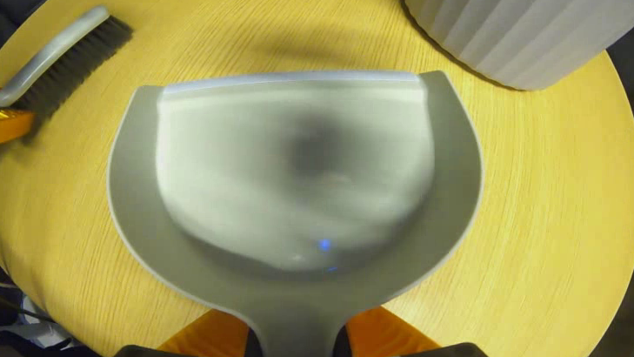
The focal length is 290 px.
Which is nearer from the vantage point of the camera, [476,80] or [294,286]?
[294,286]

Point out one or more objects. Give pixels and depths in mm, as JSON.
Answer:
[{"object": "grey plastic dustpan", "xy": [296, 171], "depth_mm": 165}]

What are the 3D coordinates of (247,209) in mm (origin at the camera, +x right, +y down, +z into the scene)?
(-41, 21, 160)

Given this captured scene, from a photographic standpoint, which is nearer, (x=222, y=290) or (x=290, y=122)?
(x=222, y=290)

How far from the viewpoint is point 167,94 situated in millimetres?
160

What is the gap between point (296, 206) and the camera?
0.530ft

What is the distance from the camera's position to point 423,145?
16.8 cm

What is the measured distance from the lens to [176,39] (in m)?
0.189

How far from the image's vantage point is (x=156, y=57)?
18.6cm

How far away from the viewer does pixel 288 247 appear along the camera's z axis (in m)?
0.155

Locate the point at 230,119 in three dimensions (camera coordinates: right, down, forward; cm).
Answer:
(-5.4, -4.2, 16.5)

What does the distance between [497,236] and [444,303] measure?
69mm

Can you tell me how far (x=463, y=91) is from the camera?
19.8cm

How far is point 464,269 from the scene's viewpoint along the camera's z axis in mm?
173

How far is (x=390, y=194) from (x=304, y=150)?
6.0cm

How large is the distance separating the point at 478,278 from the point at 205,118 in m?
0.232

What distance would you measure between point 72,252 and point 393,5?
1.259ft
